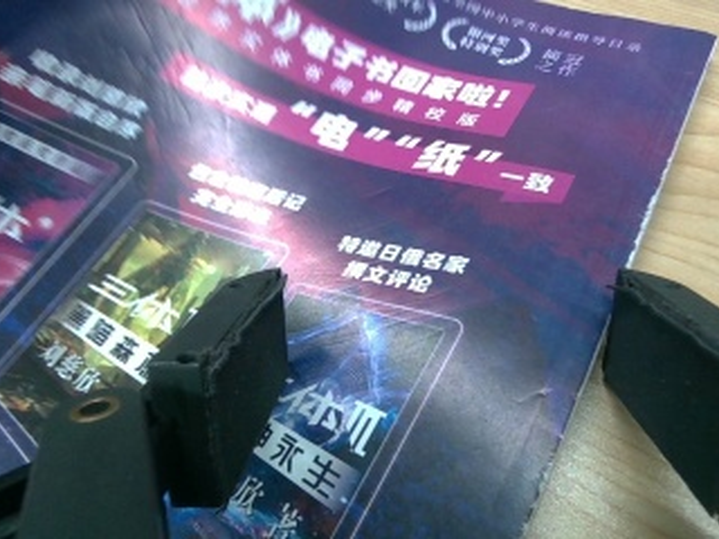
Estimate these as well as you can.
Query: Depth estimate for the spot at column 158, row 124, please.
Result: around 6.0 in
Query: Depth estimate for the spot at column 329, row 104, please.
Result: around 5.8 in
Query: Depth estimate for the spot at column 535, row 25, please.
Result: around 5.9 in
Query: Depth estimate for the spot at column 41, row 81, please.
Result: around 6.5 in
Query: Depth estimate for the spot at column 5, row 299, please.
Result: around 5.1 in
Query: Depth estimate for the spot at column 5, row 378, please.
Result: around 4.6 in
